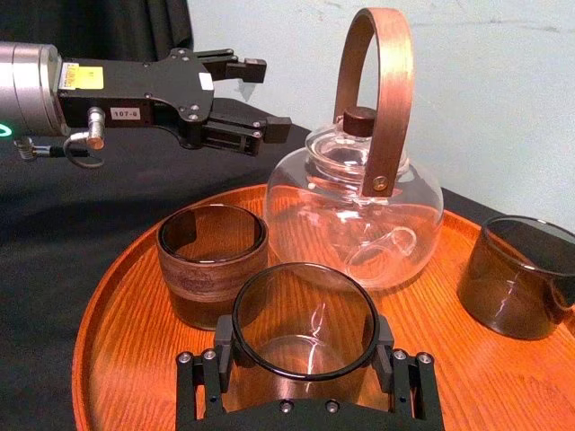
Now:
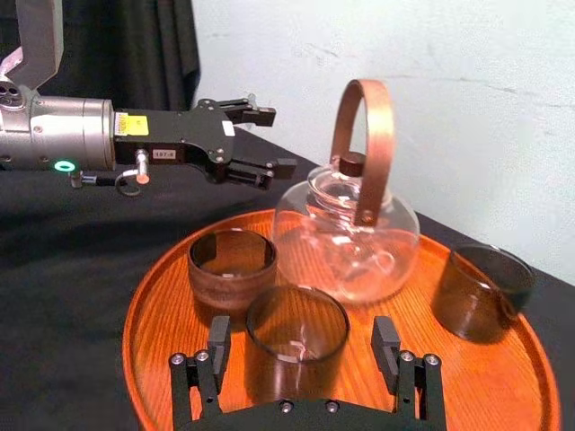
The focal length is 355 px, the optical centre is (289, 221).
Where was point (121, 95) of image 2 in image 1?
hidden
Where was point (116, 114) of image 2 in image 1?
[63, 64]
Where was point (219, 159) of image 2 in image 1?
[193, 117]
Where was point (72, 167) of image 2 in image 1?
[8, 131]
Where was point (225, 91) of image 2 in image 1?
hidden
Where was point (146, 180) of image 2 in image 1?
[101, 145]
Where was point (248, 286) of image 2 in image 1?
[231, 274]
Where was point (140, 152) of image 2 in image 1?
[94, 110]
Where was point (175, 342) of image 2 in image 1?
[145, 341]
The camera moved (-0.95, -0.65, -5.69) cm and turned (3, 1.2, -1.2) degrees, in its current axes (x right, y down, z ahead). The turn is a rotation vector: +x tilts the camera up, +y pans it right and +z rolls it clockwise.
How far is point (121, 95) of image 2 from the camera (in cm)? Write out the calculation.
Same point in image 1: hidden, so can't triangulate
Estimated depth ≈ 89.0 cm
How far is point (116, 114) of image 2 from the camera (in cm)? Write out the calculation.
Same point in image 1: (63, 64)
Lens distortion: small
Corrected for the turn = (63, 64) rotated by (-3, -1.2, 1.2) degrees = (61, 79)
Shift in x = 61 − 116 = -55 px
Pixels from centre = 61 − 289 = -228 px
Depth = (focal length × move right − pixels from centre × move ahead) ÷ shift = (355 × (-0.95) − (-228) × (-5.69)) ÷ (-55) = (-337.25 − 1297.32) ÷ (-55) = -1634.57 ÷ (-55) = 29.7 cm
